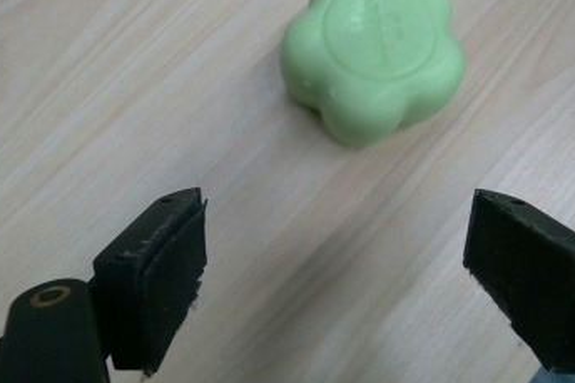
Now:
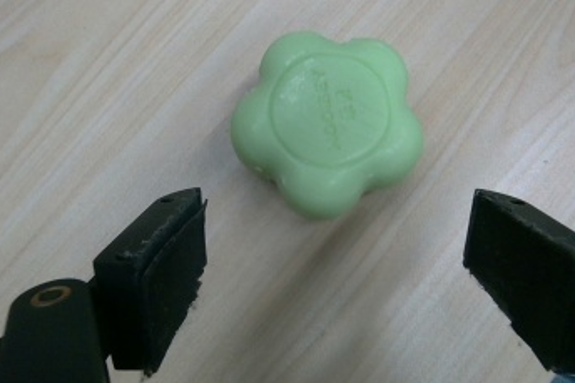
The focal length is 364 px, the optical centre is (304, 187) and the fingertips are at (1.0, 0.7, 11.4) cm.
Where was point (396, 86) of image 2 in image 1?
[441, 14]
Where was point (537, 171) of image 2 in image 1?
[564, 121]
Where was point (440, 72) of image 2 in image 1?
[475, 24]
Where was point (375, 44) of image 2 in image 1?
out of view
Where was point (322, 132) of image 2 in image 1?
[372, 48]
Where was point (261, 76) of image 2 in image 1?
[313, 0]
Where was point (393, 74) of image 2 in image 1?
[439, 3]
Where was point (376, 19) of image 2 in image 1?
out of view
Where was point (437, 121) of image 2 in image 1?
[470, 68]
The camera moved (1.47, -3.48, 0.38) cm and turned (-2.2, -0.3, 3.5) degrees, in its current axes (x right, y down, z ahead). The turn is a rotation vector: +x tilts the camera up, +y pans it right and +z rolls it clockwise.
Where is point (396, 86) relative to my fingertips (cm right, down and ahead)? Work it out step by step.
Same point in image 1: (441, 14)
Lens distortion: small
With the camera's turn undone = (441, 14) rotated by (2.2, 0.3, -3.5) degrees = (434, -12)
Parallax in y = -12 − 86 = -98 px
Pixels from centre = -12 − 187 = -199 px
Depth = (focal length × move down − pixels from centre × move ahead) / parallax = (364 × (-3.48) − (-199) × 0.38) / (-98) = (-1266.72 − (-75.62)) / (-98) = -1191.1 / (-98) = 12.2 cm
Right of the camera = (x − centre x) × depth / focal length = (396 − 304) × 12.2 / 364 = 3.1 cm
Down from the camera = (y − centre y) × depth / focal length = (86 − 187) × 12.2 / 364 = -3.4 cm
From the fingertips = (right, down, depth) − fingertips = (3.1, -3.4, 12.2) − (1.0, 0.7, 11.4) = (2.1, -4.1, 0.8) cm
If I closed now, would that point be between the fingertips? no
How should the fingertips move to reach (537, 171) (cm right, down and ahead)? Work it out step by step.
Same point in image 1: (564, 121)
Lens distortion: small
With the camera's turn undone = (564, 121) rotated by (2.2, 0.3, -3.5) degrees = (564, 90)
Parallax in y = 90 − 171 = -81 px
Pixels from centre = 90 − 187 = -97 px
Depth = (focal length × move down − pixels from centre × move ahead) / parallax = (364 × (-3.48) − (-97) × 0.38) / (-81) = (-1266.72 − (-36.86)) / (-81) = -1229.86 / (-81) = 15.2 cm
Right of the camera = (x − centre x) × depth / focal length = (537 − 304) × 15.2 / 364 = 9.7 cm
Down from the camera = (y − centre y) × depth / focal length = (171 − 187) × 15.2 / 364 = -0.7 cm
From the fingertips = (right, down, depth) − fingertips = (9.7, -0.7, 15.2) − (1.0, 0.7, 11.4) = (8.7, -1.4, 3.8) cm
If I closed now, would that point be between the fingertips? no
